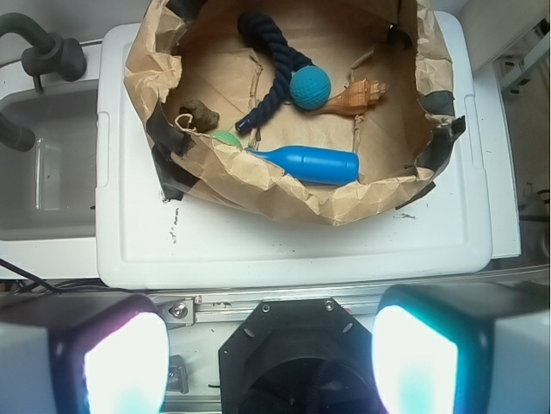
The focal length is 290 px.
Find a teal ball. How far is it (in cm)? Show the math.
Position in the image: (311, 82)
Endpoints: (310, 65), (310, 109)
Span in pixels = 109 - 65 = 44 px
Physical span ~ 4.3 cm
Depth = focal length * physical span / span in pixels = 290 * 4.3 / 44 = 28.3 cm
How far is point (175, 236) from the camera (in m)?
0.297
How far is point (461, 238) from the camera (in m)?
0.295
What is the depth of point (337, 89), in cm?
30.6
